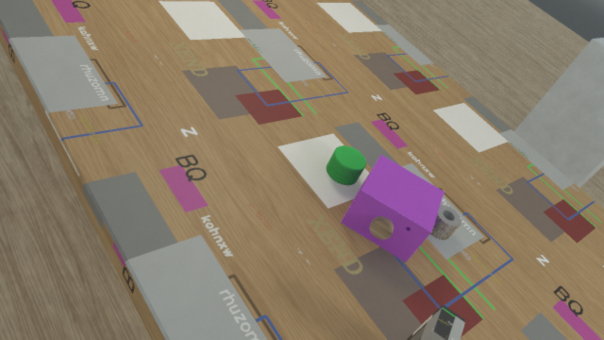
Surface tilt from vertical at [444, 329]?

~89°

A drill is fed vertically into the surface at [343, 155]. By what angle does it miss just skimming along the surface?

~90°

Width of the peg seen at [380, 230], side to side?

~21mm

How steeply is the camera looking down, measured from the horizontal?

~40°

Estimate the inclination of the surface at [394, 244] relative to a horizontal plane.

~90°

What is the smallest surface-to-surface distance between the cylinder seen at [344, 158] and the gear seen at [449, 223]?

~86mm

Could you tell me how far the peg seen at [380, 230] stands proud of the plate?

~7mm

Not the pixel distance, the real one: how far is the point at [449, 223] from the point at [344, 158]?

~127mm

